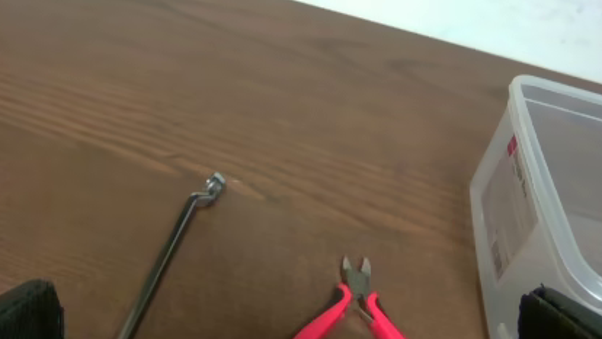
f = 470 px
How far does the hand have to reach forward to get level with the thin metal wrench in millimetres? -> About 195 millimeters along the axis.
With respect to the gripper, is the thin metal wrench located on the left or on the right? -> Easy: left.
